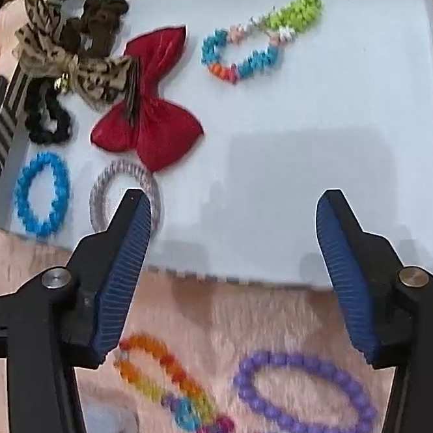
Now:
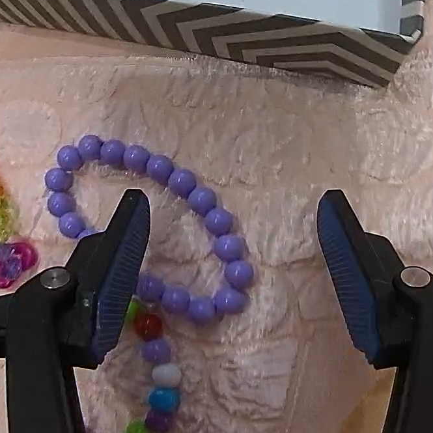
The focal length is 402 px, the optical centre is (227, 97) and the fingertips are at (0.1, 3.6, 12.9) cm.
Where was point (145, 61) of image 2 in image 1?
[286, 298]
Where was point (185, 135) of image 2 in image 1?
[326, 340]
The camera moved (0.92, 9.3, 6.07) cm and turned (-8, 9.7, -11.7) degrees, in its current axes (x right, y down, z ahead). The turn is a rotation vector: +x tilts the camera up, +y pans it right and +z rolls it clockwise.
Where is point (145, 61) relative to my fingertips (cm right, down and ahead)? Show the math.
In image 1: (286, 298)
Lens distortion: too large to triangulate
Estimated depth: about 15.1 cm
Right of the camera = (x - centre x) * depth / focal length = (145 - 227) * 15.1 / 402 = -3.1 cm
Down from the camera = (y - centre y) * depth / focal length = (61 - 97) * 15.1 / 402 = -1.4 cm
From the fingertips = (right, down, depth) - fingertips = (-3.1, -1.4, 15.1) - (0.1, 3.6, 12.9) = (-3.2, -5.0, 2.2) cm
Is that point where the fingertips would close? no
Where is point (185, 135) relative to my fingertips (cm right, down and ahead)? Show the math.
In image 1: (326, 340)
Lens distortion: too large to triangulate
Estimated depth: about 13.9 cm
Right of the camera = (x - centre x) * depth / focal length = (185 - 227) * 13.9 / 402 = -1.5 cm
Down from the camera = (y - centre y) * depth / focal length = (135 - 97) * 13.9 / 402 = 1.3 cm
From the fingertips = (right, down, depth) - fingertips = (-1.5, 1.3, 13.9) - (0.1, 3.6, 12.9) = (-1.6, -2.3, 1.0) cm
Is that point where the fingertips would close? no
